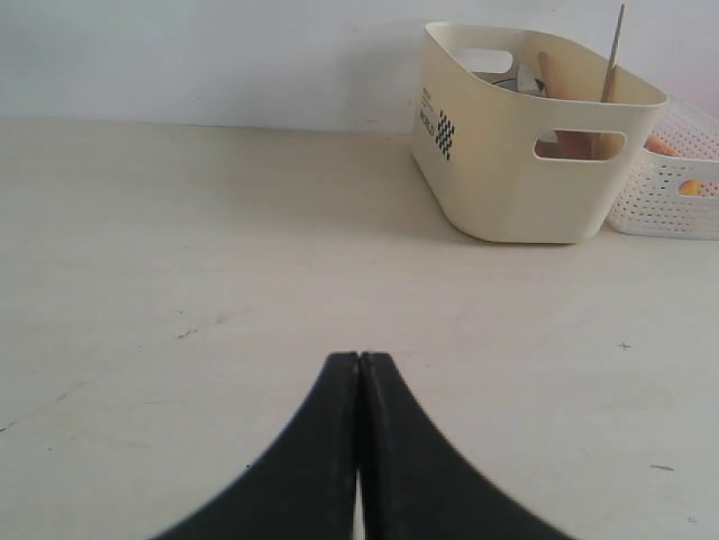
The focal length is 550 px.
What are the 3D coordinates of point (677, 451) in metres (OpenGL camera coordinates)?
(0.193, -0.124, -0.335)

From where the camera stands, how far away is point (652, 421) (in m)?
0.353

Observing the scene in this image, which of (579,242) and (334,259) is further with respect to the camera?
(579,242)

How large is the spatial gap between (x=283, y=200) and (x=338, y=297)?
14.9cm

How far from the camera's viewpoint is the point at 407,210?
0.539 m

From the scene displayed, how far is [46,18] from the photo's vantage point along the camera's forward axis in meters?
0.557

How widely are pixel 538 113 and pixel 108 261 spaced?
1.134ft

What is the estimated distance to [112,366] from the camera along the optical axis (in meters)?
0.340

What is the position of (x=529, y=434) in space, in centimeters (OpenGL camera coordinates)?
(10.3, -11.3, -33.3)

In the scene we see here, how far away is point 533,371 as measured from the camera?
37.6cm

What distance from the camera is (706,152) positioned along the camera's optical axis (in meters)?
0.605

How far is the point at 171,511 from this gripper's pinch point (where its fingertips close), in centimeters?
20.2

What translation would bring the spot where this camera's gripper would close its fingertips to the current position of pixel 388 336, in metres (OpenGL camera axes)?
(0.020, -0.033, -0.268)

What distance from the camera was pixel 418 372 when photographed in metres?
0.363

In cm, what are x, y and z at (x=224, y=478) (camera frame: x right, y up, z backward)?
(-6.9, -12.1, -28.8)

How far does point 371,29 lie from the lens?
61.6 centimetres

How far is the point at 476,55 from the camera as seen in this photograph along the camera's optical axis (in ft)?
2.111

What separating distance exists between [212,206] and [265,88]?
196 millimetres

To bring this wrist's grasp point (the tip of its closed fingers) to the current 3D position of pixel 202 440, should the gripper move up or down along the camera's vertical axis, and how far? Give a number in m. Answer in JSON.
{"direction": "down", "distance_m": 0.075}

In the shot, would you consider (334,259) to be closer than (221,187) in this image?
Yes

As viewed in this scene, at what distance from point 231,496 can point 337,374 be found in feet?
0.126

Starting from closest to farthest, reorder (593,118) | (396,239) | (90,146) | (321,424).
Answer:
1. (321,424)
2. (593,118)
3. (396,239)
4. (90,146)

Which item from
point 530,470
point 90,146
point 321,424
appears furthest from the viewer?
point 90,146

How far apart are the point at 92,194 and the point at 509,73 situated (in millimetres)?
469

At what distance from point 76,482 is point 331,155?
0.423 metres

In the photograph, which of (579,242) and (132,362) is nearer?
(132,362)

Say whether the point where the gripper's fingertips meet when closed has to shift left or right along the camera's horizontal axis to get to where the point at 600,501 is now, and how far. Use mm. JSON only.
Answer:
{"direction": "right", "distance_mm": 130}
